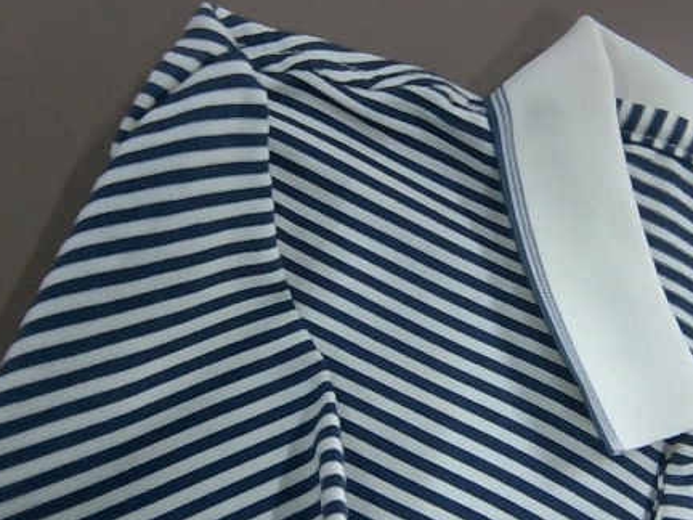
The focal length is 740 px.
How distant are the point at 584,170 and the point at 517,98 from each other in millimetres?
27

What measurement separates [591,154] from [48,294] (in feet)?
0.469

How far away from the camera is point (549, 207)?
0.200 metres

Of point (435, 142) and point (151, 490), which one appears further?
point (435, 142)

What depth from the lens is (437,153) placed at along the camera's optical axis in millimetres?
205

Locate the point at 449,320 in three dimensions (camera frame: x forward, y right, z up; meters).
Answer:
(0.194, 0.027, -0.016)

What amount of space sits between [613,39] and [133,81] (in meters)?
0.135

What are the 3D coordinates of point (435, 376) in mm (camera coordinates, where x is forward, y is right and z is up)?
(189, 23, -30)

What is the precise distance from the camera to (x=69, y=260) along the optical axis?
0.174 metres

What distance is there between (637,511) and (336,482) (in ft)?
0.269

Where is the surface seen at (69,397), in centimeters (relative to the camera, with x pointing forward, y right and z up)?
(16.5, -6.1, -3.0)

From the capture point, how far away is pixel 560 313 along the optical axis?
19.4 centimetres

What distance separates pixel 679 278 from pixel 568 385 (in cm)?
4.9

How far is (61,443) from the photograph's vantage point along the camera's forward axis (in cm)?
16.3

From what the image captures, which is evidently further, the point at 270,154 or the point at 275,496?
the point at 270,154

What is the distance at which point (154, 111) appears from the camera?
187 mm

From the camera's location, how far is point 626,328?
195mm

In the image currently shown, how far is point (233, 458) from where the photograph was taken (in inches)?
6.74

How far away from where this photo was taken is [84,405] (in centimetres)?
16.6

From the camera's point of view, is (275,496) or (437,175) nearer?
(275,496)

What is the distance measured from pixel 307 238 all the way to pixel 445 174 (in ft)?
0.142
